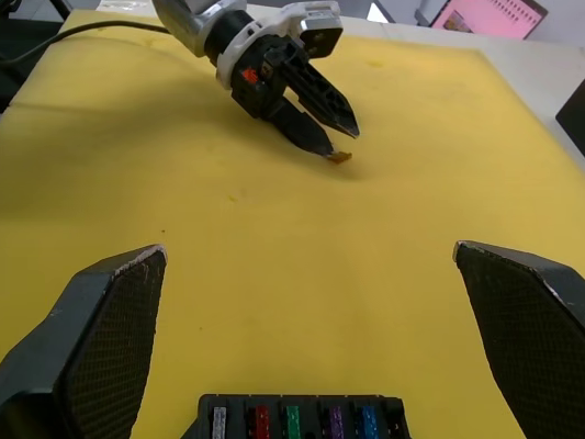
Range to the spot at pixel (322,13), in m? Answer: 0.363 m
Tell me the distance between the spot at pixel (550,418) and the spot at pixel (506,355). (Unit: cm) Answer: 1.4 cm
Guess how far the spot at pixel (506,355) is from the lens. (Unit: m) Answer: 0.085 m
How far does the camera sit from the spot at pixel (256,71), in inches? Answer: 13.3 in
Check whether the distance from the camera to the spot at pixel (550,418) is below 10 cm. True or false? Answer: True
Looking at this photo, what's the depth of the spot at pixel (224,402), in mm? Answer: 183 mm
